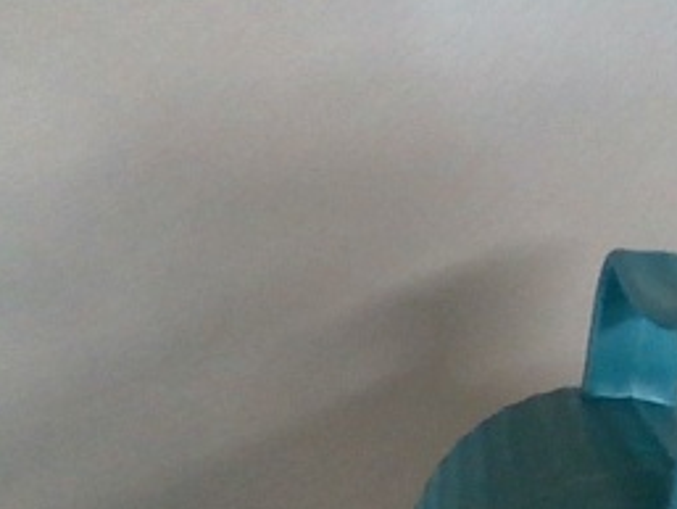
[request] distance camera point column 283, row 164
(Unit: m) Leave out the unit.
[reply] 0.269
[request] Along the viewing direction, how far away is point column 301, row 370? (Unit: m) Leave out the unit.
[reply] 0.281
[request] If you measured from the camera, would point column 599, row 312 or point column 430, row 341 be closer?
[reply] point column 599, row 312
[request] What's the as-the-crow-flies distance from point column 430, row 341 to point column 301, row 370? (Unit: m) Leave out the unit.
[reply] 0.036
